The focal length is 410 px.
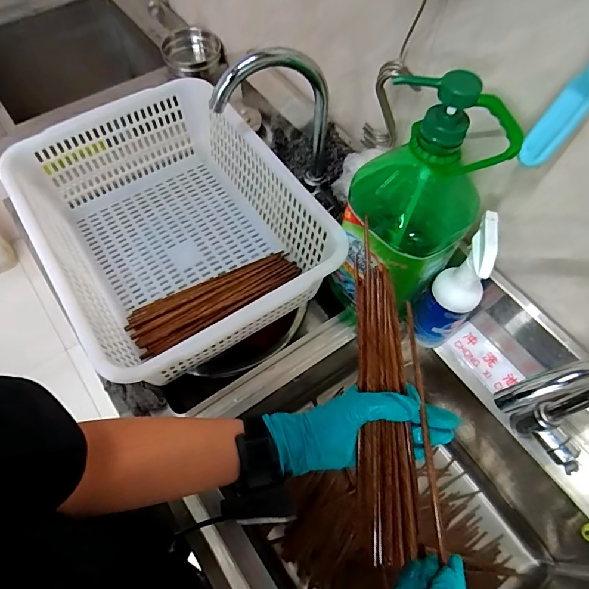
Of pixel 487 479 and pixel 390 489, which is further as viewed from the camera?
pixel 487 479

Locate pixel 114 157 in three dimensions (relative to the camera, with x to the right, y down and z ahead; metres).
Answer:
(-0.329, -0.247, 0.766)

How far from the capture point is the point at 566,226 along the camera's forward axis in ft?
1.743

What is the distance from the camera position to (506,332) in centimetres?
65.0

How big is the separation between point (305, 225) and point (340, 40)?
1.074 ft

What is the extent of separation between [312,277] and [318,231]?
0.105m

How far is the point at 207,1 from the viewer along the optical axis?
0.980 meters

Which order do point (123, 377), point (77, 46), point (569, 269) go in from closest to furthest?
point (123, 377) → point (569, 269) → point (77, 46)

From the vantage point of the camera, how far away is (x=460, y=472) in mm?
796

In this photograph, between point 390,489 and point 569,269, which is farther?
point 569,269

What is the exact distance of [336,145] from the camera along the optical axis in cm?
74.7

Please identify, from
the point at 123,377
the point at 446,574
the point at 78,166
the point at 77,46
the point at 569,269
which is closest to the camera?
the point at 446,574

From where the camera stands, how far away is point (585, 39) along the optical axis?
1.394ft

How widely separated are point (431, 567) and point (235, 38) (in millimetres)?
1063

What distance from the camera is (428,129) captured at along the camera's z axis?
0.467 m

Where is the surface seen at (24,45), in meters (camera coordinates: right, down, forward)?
(-0.733, -0.669, 1.157)

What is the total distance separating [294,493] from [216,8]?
1057 mm

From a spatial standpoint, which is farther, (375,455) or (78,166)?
(78,166)

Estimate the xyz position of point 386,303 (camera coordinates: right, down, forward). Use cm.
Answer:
(9.3, 1.0, 41.4)

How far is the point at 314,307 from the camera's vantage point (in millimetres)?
967

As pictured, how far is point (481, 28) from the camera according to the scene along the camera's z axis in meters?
0.509

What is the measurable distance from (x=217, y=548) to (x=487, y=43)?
71.2 cm

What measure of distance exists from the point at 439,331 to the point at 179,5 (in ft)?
3.298
